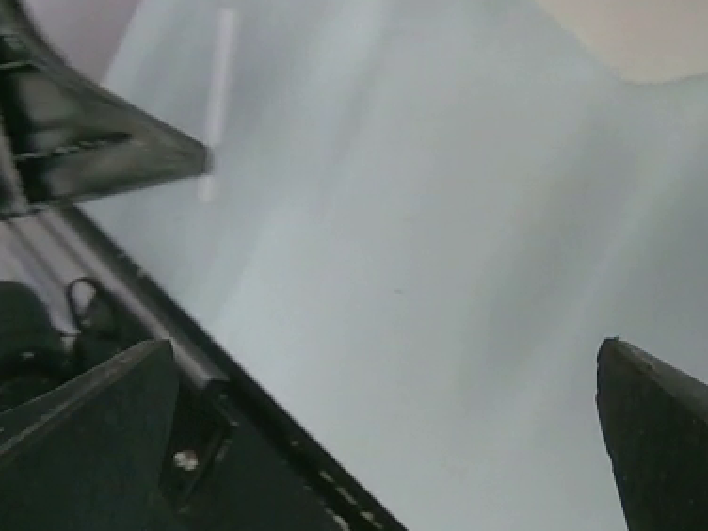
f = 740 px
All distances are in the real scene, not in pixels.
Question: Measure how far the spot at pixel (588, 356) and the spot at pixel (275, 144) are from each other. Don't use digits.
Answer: Eleven inches

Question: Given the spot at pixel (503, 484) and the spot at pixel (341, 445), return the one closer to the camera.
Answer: The spot at pixel (503, 484)

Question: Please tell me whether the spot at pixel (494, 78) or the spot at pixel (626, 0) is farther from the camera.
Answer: The spot at pixel (494, 78)

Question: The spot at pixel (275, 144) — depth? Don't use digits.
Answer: Twenty-one inches

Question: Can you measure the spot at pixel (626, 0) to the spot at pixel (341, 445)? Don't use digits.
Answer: Eleven inches

